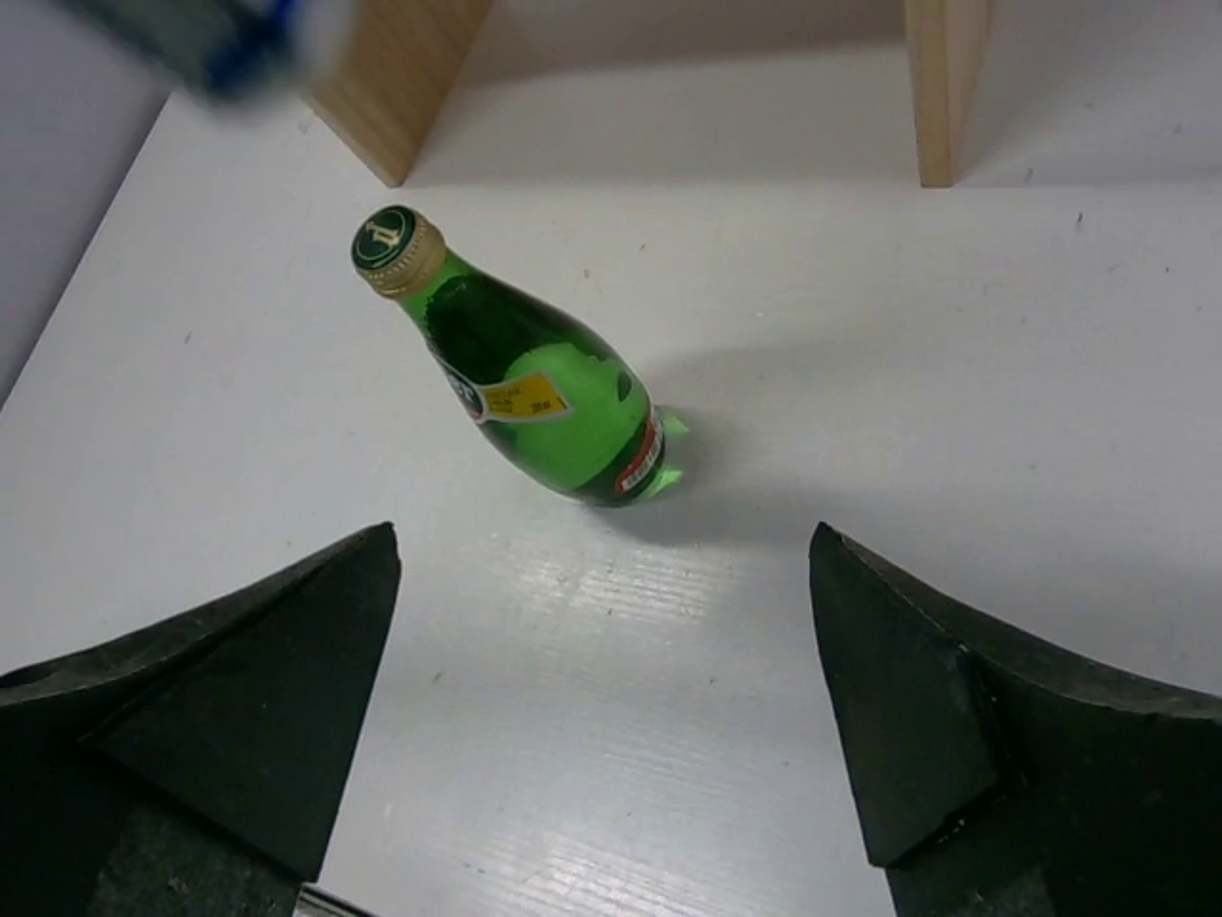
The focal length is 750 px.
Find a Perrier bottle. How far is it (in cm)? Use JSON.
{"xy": [548, 392], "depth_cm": 29.0}
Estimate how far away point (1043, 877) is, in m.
0.07
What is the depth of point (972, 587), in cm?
30.1
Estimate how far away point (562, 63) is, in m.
0.53
